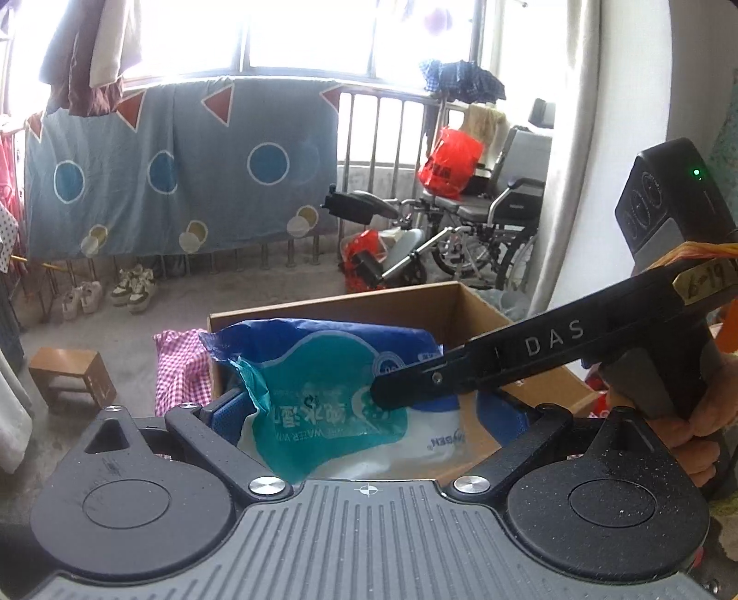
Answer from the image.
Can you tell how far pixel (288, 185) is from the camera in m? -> The camera sees pixel (288, 185) at a depth of 1.64 meters.
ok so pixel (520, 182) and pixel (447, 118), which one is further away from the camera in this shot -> When pixel (520, 182) and pixel (447, 118) are compared by camera distance, the farther is pixel (447, 118).
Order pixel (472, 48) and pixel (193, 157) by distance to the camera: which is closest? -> In the comparison between pixel (472, 48) and pixel (193, 157), the closer to the camera is pixel (193, 157).
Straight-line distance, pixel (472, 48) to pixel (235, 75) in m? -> The estimated distance from pixel (235, 75) to pixel (472, 48) is 1.50 meters.
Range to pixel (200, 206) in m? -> By my estimate, pixel (200, 206) is 1.50 meters from the camera.
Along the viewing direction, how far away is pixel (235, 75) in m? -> The distance from the camera to pixel (235, 75) is 1.41 meters.
